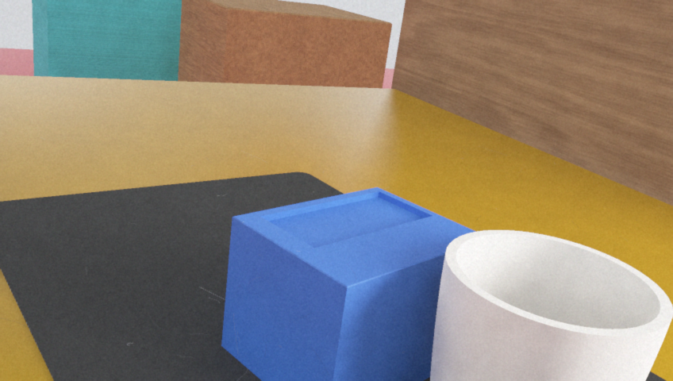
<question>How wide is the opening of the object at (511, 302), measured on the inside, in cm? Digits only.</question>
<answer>9</answer>
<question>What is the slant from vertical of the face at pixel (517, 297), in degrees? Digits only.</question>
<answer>5</answer>
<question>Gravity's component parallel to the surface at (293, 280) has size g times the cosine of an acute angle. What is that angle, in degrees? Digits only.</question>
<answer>0</answer>
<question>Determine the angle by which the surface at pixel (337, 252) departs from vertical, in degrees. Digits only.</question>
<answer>90</answer>
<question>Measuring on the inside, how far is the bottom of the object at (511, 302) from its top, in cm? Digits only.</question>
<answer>8</answer>
